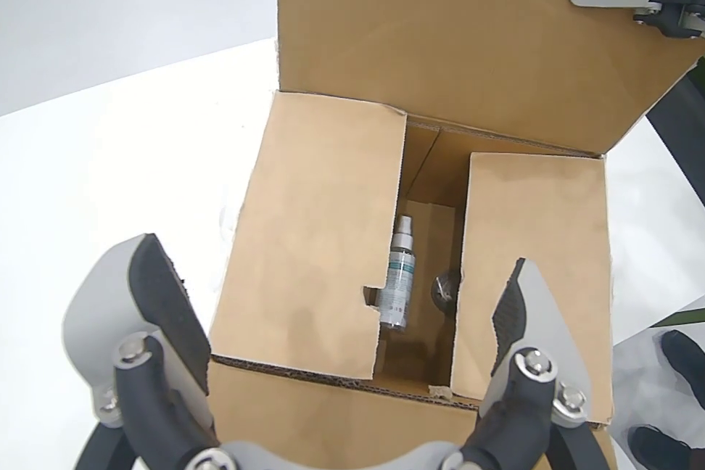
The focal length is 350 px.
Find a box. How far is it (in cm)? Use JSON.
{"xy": [447, 91], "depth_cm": 29.0}
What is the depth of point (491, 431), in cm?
6.8
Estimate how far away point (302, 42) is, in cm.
27.0
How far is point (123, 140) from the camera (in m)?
0.462
